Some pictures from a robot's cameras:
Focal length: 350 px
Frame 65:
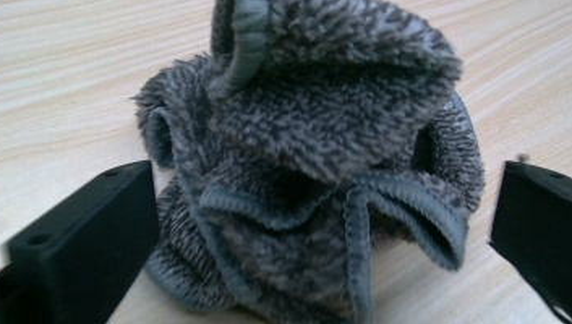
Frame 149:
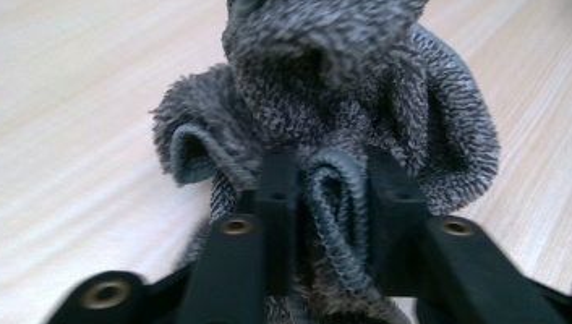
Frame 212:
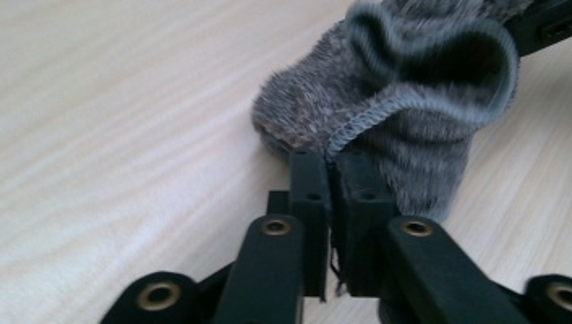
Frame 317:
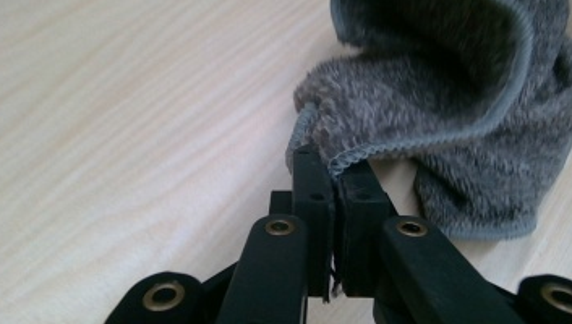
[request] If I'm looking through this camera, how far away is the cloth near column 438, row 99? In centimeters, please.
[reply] 16.0 centimetres
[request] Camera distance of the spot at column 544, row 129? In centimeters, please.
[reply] 17.1 centimetres
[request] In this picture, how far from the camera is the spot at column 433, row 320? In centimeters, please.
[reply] 5.3 centimetres
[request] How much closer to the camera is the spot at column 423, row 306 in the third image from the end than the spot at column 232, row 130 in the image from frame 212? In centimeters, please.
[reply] 13.3 centimetres
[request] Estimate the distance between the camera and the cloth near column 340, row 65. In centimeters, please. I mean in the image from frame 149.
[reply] 8.4 centimetres
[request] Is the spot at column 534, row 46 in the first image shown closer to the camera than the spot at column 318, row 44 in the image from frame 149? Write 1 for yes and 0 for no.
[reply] 0
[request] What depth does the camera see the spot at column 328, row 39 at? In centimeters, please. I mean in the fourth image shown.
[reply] 23.2 centimetres
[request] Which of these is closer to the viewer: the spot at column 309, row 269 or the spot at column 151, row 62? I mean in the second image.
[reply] the spot at column 309, row 269
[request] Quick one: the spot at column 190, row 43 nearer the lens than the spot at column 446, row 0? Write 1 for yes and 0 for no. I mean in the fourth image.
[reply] 0
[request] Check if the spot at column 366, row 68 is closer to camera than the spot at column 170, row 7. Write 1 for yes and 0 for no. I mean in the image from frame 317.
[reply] 1
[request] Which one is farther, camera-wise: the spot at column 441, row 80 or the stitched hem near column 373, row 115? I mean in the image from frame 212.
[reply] the spot at column 441, row 80
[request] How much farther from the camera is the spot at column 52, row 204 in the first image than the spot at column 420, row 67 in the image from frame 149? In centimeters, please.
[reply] 3.8 centimetres
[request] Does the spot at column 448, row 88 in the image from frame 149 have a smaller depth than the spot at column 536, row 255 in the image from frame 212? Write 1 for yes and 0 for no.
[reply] 1
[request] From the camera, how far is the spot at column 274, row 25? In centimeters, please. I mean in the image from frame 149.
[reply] 8.5 centimetres
